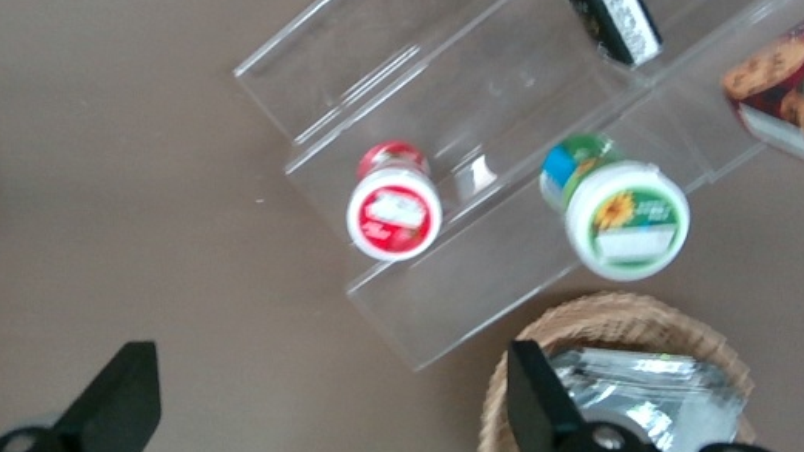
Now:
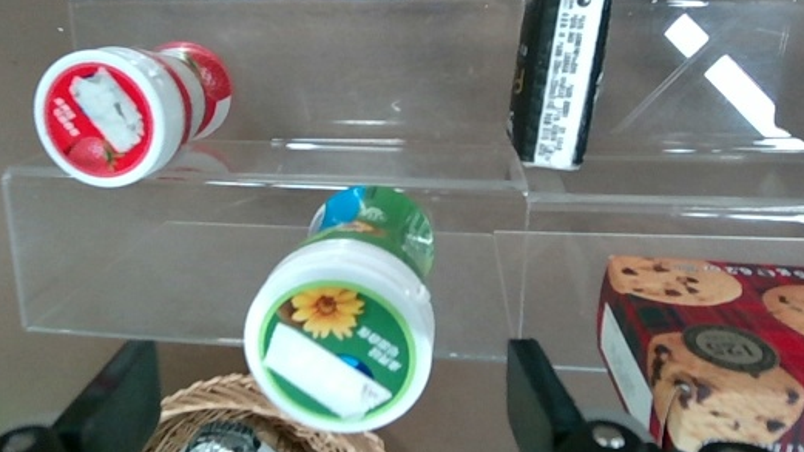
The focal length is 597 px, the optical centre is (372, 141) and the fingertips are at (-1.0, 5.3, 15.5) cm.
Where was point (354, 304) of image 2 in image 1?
[625, 201]
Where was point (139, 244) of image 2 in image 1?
[451, 273]
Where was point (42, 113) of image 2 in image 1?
[362, 238]
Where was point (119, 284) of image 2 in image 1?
[454, 304]
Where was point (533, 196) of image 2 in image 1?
[651, 82]
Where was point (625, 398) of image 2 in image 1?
[786, 149]
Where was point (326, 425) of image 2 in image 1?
[649, 270]
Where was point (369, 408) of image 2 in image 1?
[667, 245]
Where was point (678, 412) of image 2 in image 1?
out of view
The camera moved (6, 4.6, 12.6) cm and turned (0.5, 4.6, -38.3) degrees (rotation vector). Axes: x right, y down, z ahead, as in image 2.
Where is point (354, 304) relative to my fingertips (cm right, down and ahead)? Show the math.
Match in image 1: (625, 201)
Lens distortion: small
Without the rotation = (625, 201) rotated by (-0.5, -4.6, 38.3) degrees = (484, 330)
Parallax in x = 484 - 354 = 130 px
Pixels from centre = 484 - 372 = 112 px
Depth = (focal length · move right - pixels from centre · move ahead) / parallax = (597 · 6 - 112 · 12.6) / 130 = (3582 - 1411.2) / 130 = 2170.8 / 130 = 16.7 cm
Right of the camera = (x - centre x) · depth / focal length = (354 - 372) · 16.7 / 597 = -0.5 cm
Down from the camera = (y - centre y) · depth / focal length = (304 - 141) · 16.7 / 597 = 4.6 cm
From the fingertips = (right, down, depth) - fingertips = (-0.5, 4.6, 16.7) - (-1.0, 5.3, 15.5) = (0.5, -0.7, 1.2) cm
Would closing now pinch that exact spot? maybe
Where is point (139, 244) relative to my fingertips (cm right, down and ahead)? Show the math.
Match in image 1: (451, 273)
Lens distortion: small
Without the rotation = (451, 273) rotated by (-0.5, -4.6, 38.3) degrees = (306, 283)
Parallax in x = 306 - 139 = 167 px
Pixels from centre = 306 - 372 = -66 px
Depth = (focal length · move right - pixels from centre · move ahead) / parallax = (597 · 6 - (-66) · 12.6) / 167 = (3582 - (-831.6)) / 167 = 4413.6 / 167 = 26.4 cm
Right of the camera = (x - centre x) · depth / focal length = (139 - 372) · 26.4 / 597 = -10.3 cm
Down from the camera = (y - centre y) · depth / focal length = (244 - 141) · 26.4 / 597 = 4.6 cm
From the fingertips = (right, down, depth) - fingertips = (-10.3, 4.6, 26.4) - (-1.0, 5.3, 15.5) = (-9.3, -0.7, 10.9) cm
Would closing now pinch that exact spot? no
